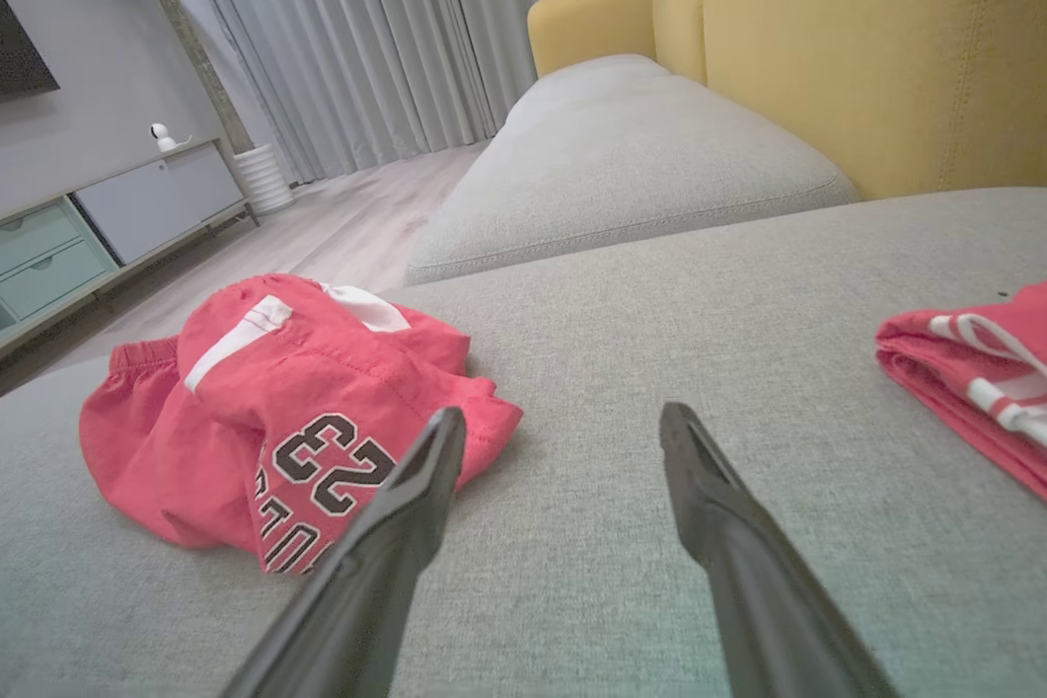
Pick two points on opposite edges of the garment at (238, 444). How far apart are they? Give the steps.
Actual size ~ 18.1 cm
Opposite edges: (119, 511), (452, 326)
Size in pixels = sqrt((452 - 119)**2 + (511 - 326)**2) = 381 px
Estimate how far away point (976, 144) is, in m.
0.440
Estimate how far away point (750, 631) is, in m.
0.065
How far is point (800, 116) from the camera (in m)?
0.721
